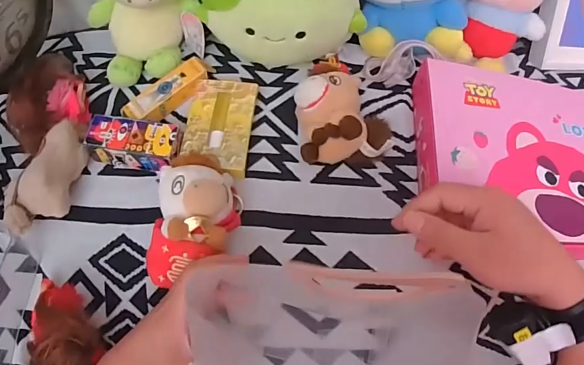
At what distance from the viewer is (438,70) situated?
1.531ft

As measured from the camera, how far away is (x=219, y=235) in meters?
0.395

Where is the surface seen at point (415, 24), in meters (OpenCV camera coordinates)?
(0.151, -0.208, 0.503)

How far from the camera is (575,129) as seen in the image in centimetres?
44.3

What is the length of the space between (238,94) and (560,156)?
395 millimetres

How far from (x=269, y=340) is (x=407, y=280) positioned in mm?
154

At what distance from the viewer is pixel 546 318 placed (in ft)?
0.850

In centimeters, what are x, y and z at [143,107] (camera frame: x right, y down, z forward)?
(-18.3, -8.7, 47.6)

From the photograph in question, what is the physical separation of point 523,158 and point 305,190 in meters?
0.251

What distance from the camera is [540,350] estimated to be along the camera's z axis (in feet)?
0.865

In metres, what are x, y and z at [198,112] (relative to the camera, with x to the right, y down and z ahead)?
(-0.112, -0.079, 0.477)

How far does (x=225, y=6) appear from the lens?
42.9 cm

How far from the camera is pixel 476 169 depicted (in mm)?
406

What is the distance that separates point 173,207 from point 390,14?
0.352 m

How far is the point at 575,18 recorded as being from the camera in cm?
52.2

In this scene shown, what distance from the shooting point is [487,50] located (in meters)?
0.537
